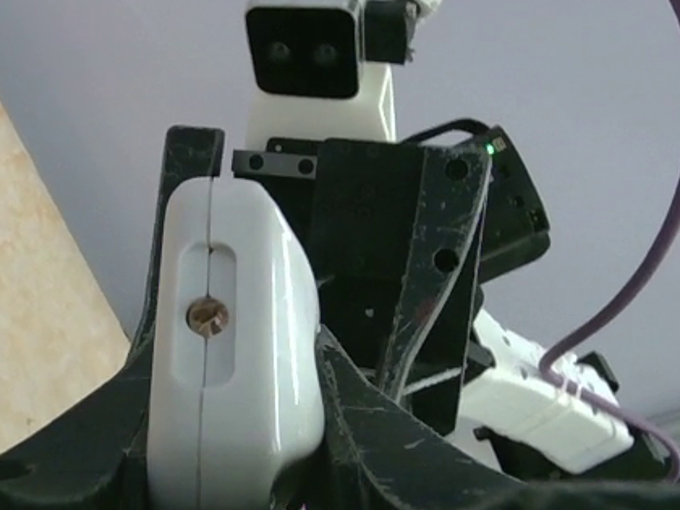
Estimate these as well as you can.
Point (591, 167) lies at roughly eighty centimetres from the camera.
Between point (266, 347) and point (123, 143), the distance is seventy-four centimetres.
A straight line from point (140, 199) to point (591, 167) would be fifty centimetres long.
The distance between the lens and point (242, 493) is eight centimetres.
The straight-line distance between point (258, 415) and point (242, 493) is one centimetre.
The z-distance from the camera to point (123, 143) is seventy-seven centimetres.
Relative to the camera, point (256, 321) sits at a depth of nine centimetres.
